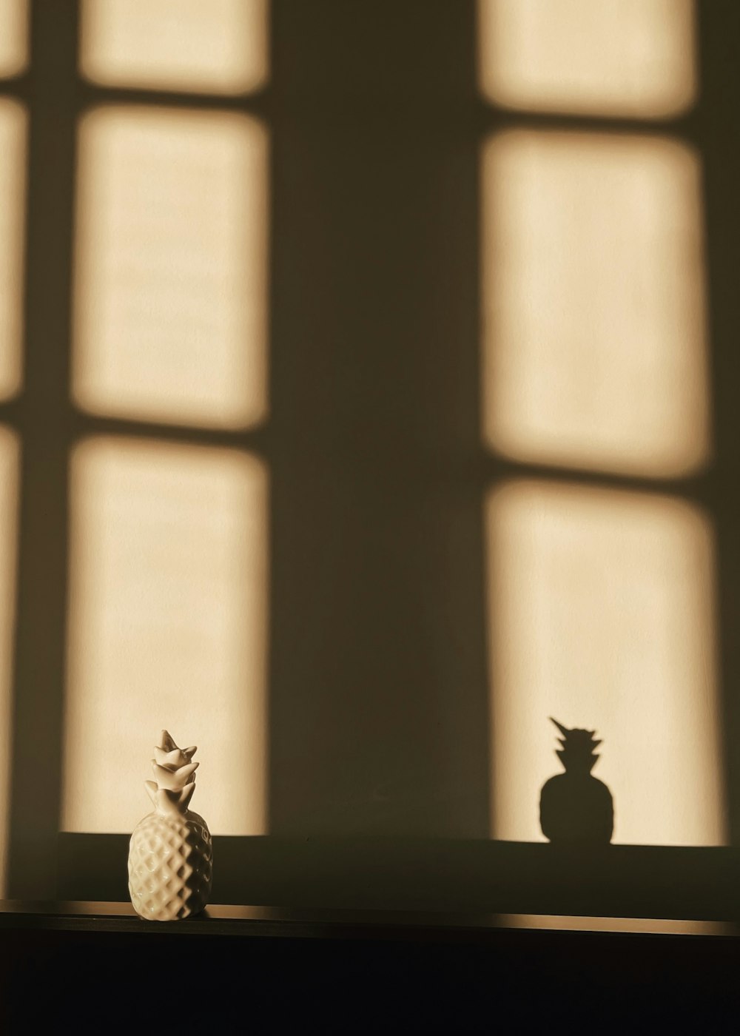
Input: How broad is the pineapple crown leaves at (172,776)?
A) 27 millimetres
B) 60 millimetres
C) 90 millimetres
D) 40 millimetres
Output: D
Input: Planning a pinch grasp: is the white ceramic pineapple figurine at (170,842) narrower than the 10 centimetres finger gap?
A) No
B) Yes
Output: B
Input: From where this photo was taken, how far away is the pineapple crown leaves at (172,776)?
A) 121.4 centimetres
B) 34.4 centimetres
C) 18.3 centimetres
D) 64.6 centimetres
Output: A
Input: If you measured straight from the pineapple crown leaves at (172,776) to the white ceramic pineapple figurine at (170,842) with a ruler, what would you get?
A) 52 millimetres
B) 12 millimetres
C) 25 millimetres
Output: A
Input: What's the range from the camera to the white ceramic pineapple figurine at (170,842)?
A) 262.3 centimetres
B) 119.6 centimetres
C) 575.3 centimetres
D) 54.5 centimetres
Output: B
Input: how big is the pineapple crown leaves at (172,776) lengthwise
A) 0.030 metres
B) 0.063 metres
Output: B
